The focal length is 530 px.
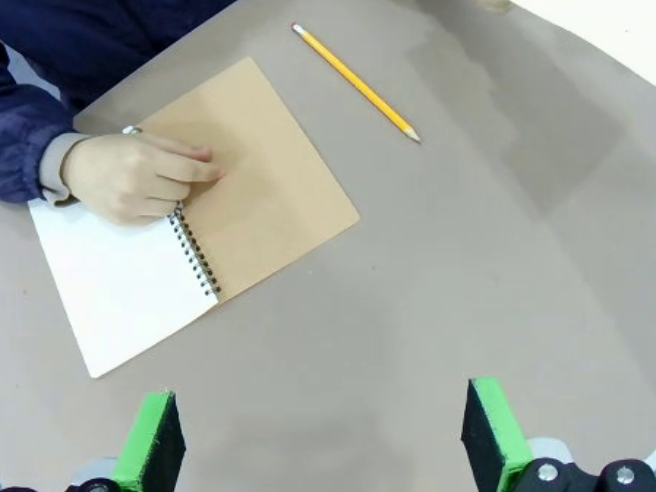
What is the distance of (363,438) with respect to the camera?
401 mm

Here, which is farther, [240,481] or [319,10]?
[319,10]

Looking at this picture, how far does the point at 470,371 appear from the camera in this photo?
0.40 m

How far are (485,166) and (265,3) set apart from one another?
0.29 m

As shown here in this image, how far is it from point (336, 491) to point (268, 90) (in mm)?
366

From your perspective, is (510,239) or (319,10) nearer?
(510,239)

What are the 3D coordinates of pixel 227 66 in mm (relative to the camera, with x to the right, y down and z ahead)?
(-99, -181, 507)

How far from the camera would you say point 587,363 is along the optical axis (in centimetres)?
39.0

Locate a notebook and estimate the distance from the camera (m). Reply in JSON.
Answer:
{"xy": [199, 213], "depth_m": 0.469}

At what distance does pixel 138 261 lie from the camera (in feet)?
1.52

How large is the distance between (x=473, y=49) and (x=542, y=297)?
0.792 feet

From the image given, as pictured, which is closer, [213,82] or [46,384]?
[46,384]

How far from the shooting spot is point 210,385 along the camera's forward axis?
1.403ft

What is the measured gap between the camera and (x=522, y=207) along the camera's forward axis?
430mm

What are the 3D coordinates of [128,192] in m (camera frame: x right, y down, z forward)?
(-0.165, -0.044, 0.417)

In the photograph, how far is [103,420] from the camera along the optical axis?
0.43 m

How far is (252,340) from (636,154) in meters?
0.38

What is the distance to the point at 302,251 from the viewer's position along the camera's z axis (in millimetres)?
447
